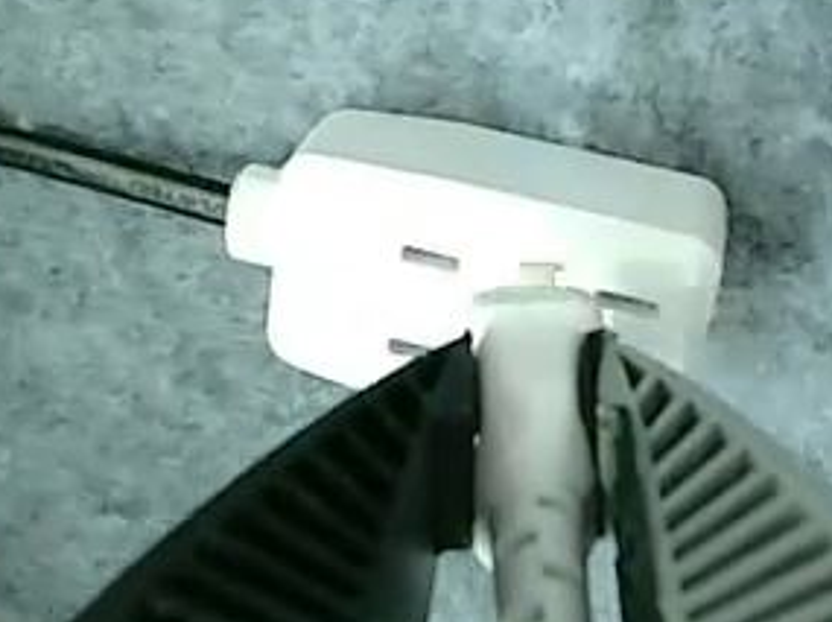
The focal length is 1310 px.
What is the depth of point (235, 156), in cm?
17.0
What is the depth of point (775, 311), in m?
0.16
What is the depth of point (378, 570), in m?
0.10
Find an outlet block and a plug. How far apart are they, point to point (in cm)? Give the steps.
Outlet block: at (483, 237), depth ≈ 15.0 cm
Plug: at (541, 459), depth ≈ 12.5 cm
Offset across the image ≈ 2.1 cm
Depth offset = 15.0 - 12.5 = 2.5 cm
Distance = sqrt(offset across the image^2 + depth offset^2) = sqrt(2.1^2 + 2.5^2) = 3.3 cm
